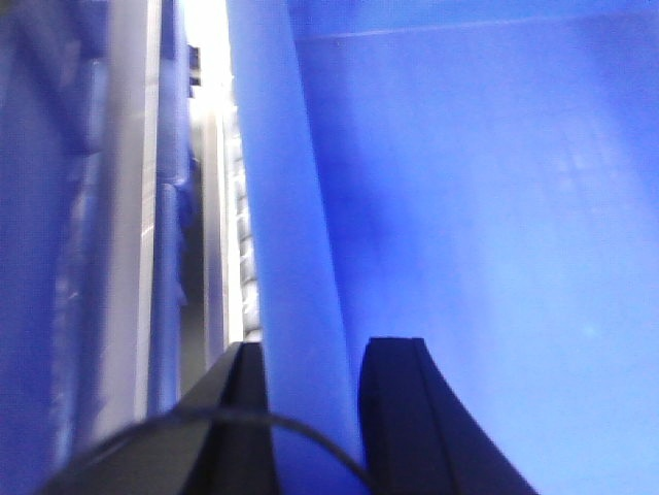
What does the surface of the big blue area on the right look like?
Mostly plain and smooth
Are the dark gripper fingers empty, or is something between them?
A blue edge is between the dark fingers.
How far is the spot located at column 462, row 207 away from the spot at column 637, row 40? Measure in centimeters.
16.7
Depth reading at the spot at column 131, row 92? Measure in centimeters.
38.8
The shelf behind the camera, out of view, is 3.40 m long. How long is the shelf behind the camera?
3.40 m
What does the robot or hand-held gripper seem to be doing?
It seems to be gripping or reaching for the edge of a blue object.
What's the distance to the spot at column 297, row 140 from the camera position? Measure in centimeters.
12.8
What's the camera depth reading for the spot at column 340, row 252? Measure in centimeters.
27.3
